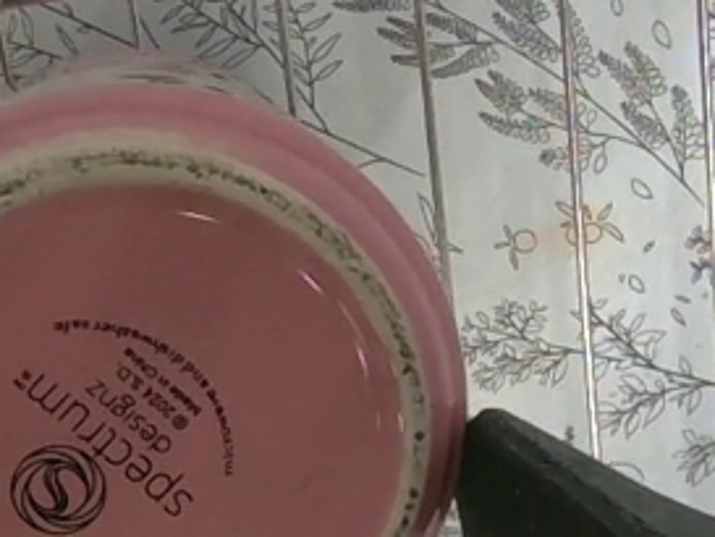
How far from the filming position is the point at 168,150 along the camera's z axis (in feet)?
0.41

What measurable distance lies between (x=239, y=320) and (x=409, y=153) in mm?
157

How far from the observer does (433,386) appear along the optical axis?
0.14 metres

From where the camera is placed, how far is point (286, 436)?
137 millimetres

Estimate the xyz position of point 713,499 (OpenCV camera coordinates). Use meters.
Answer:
(0.091, 0.061, 0.318)

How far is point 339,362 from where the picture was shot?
136 millimetres

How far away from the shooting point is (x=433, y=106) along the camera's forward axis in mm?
283

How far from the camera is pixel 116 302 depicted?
0.426ft

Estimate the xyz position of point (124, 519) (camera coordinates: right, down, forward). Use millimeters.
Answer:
(-29, 31, 136)

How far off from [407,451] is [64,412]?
42 millimetres

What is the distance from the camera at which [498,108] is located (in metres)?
0.29

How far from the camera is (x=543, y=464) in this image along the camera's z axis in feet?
0.41

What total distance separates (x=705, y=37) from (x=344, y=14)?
0.09 m

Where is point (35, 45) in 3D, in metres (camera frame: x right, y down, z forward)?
(-0.077, -0.053, 0.262)

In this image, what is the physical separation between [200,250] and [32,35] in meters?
0.15

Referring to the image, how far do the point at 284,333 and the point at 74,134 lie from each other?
3.4 cm

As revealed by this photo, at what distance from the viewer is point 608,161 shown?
0.29m
